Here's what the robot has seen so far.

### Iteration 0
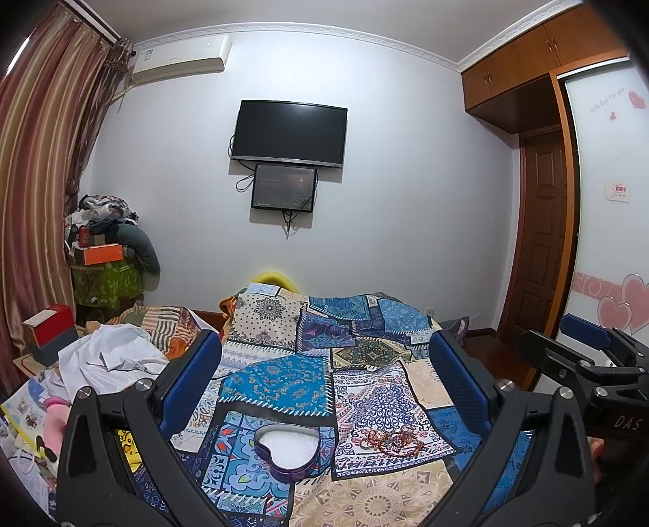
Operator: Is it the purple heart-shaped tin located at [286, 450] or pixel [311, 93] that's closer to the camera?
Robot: The purple heart-shaped tin located at [286, 450] is in front.

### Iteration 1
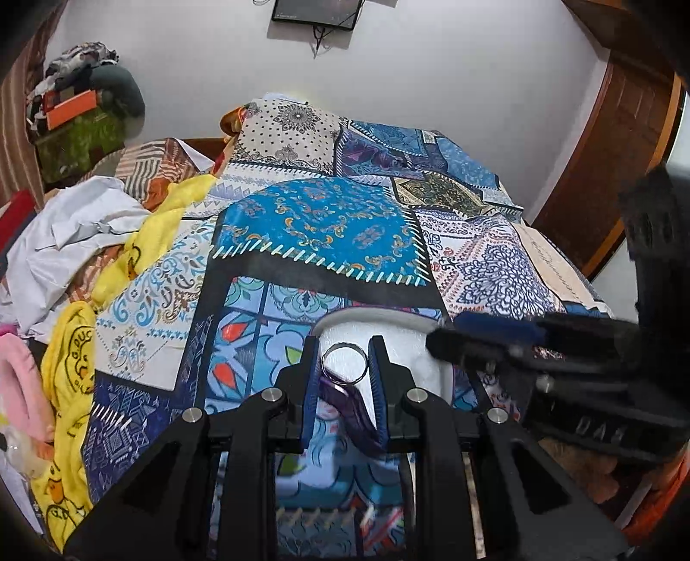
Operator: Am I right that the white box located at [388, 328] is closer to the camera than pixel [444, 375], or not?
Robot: No.

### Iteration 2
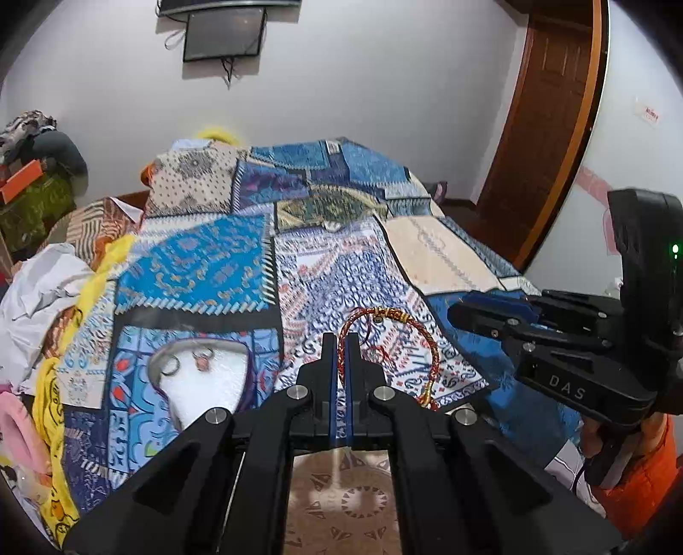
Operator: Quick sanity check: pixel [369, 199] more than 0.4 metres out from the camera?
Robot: Yes.

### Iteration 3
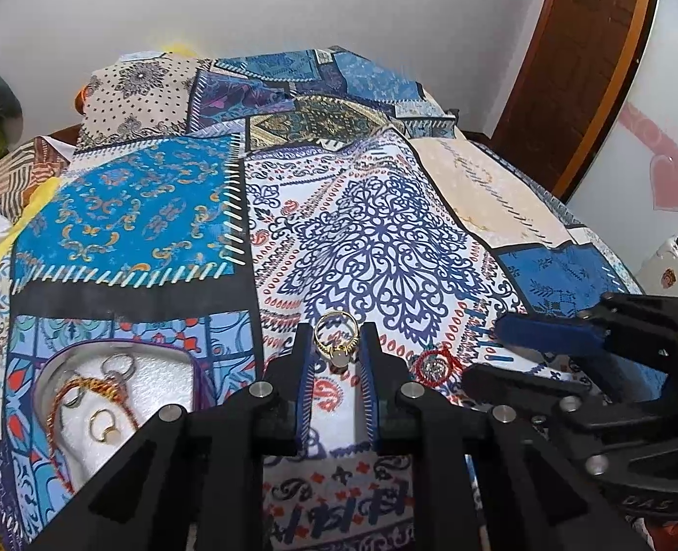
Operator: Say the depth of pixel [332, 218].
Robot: 0.21 metres.
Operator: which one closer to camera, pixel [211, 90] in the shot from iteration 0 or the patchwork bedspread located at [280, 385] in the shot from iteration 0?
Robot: the patchwork bedspread located at [280, 385] in the shot from iteration 0
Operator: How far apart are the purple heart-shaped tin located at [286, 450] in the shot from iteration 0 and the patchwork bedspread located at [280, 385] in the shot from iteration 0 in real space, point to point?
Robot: approx 0.19 metres
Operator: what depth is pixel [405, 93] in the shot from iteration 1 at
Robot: Estimated at 1.18 metres.
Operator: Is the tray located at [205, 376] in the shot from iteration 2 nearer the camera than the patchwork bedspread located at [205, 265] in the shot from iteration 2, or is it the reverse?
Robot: The tray, I think.
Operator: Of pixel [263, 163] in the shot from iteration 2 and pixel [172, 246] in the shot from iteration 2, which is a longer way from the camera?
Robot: pixel [263, 163] in the shot from iteration 2
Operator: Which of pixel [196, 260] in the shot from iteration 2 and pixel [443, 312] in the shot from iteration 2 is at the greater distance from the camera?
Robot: The more distant is pixel [196, 260] in the shot from iteration 2.
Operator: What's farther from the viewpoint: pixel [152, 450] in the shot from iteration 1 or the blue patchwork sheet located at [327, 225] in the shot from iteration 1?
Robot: The blue patchwork sheet located at [327, 225] in the shot from iteration 1 is the farther one.
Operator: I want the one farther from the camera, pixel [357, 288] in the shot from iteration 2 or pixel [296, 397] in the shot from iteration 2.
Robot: Pixel [357, 288] in the shot from iteration 2.
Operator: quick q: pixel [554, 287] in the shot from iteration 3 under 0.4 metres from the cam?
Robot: Yes.
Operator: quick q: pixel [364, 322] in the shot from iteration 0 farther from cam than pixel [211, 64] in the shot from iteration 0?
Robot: No.
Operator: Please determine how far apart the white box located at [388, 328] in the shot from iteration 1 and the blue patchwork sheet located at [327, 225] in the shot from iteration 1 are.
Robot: I'd say 0.15 metres.
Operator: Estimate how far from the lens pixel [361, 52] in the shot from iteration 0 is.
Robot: It's roughly 1.46 metres from the lens.
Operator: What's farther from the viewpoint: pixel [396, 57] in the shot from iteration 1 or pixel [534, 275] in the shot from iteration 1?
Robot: I think pixel [396, 57] in the shot from iteration 1.
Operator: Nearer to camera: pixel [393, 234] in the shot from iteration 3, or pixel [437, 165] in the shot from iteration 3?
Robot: Pixel [393, 234] in the shot from iteration 3 is closest.
